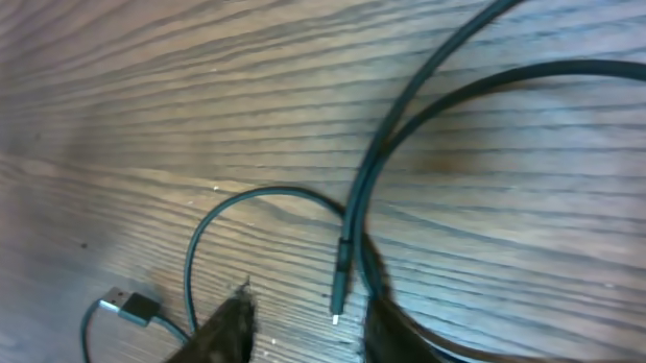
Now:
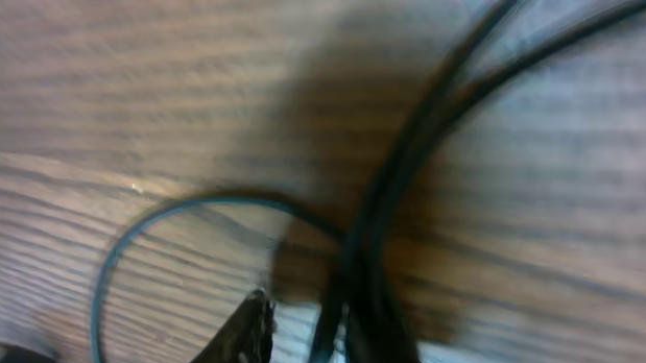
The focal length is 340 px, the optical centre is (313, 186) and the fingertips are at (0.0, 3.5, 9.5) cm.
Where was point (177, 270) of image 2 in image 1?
[241, 239]
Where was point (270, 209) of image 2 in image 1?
[298, 198]
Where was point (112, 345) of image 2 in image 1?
[197, 292]
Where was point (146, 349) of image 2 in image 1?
[219, 294]
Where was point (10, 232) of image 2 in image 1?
[134, 218]
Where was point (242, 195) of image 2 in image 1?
[280, 190]
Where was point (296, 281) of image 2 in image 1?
[318, 243]
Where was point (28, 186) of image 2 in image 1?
[148, 188]
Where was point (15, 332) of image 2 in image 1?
[134, 286]
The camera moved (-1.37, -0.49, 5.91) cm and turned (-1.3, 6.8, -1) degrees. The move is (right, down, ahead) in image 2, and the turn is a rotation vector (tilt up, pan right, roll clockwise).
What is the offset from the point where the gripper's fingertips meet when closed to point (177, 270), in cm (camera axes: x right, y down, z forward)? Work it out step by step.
In image 1: (241, 239)
Lens distortion: small
Corrected for the turn = (241, 239) rotated by (1.3, -6.8, 1) degrees = (197, 231)
Disparity in y = 231 - 270 = -39 px
Pixels from centre = 231 - 186 = 45 px
Depth = (focal length * move down - pixels from centre * move ahead) / disparity = (340 * (-0.49) - 45 * 5.91) / (-39) = (-166.6 - 265.95) / (-39) = -432.55 / (-39) = 11.1 cm
Right of the camera = (x - centre x) * depth / focal length = (177 - 313) * 11.1 / 340 = -4.4 cm
Down from the camera = (y - centre y) * depth / focal length = (270 - 186) * 11.1 / 340 = 2.7 cm
Offset = (right, down, depth) - fingertips = (-4.4, 2.7, 11.1) - (0.0, 3.5, 9.5) = (-4.4, -0.8, 1.6) cm
Between the fingers? no
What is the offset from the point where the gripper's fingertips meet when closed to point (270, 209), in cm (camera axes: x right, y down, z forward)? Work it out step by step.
In image 1: (298, 198)
Lens distortion: small
Corrected for the turn = (298, 198) rotated by (1.3, -6.8, 1) degrees = (257, 190)
Disparity in y = 190 - 209 = -19 px
Pixels from centre = 190 - 186 = 4 px
Depth = (focal length * move down - pixels from centre * move ahead) / disparity = (340 * (-0.49) - 4 * 5.91) / (-19) = (-166.6 - 23.64) / (-19) = -190.24 / (-19) = 10.0 cm
Right of the camera = (x - centre x) * depth / focal length = (270 - 313) * 10.0 / 340 = -1.3 cm
Down from the camera = (y - centre y) * depth / focal length = (209 - 186) * 10.0 / 340 = 0.7 cm
Offset = (right, down, depth) - fingertips = (-1.3, 0.7, 10.0) - (0.0, 3.5, 9.5) = (-1.3, -2.8, 0.5) cm
Between the fingers? no
